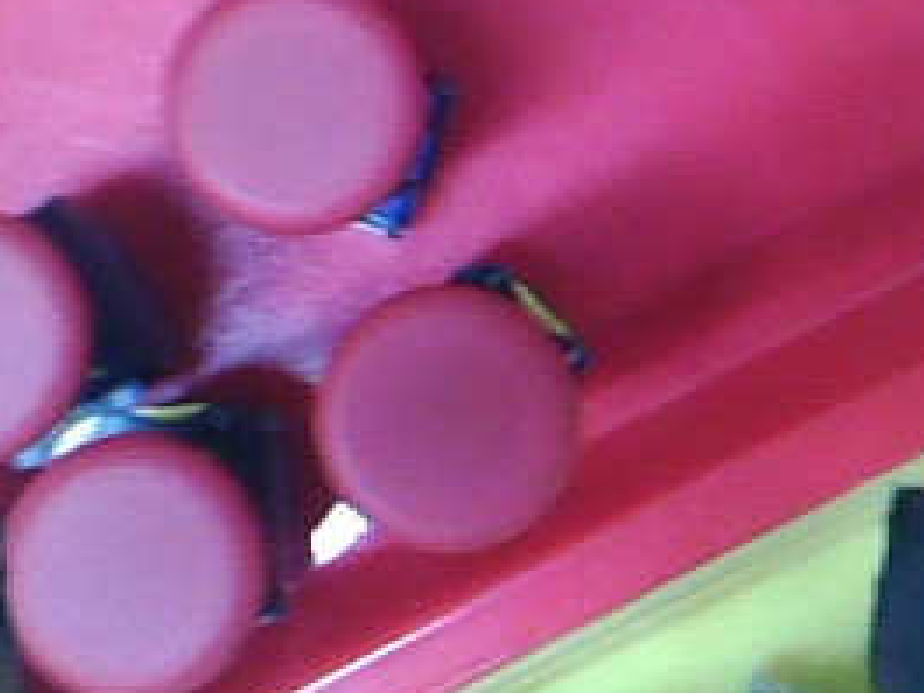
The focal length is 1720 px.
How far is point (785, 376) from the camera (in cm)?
30.4
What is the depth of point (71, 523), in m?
0.24
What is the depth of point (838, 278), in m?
0.31
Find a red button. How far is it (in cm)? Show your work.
Position in the image: (299, 99)
Edge pixels: (169, 103), (425, 103)
Apparent size = 425 - 169 = 256 px
True size ~ 3.6 cm
Depth = focal length * true size / apparent size = 1720 * 3.6 / 256 = 24.2 cm
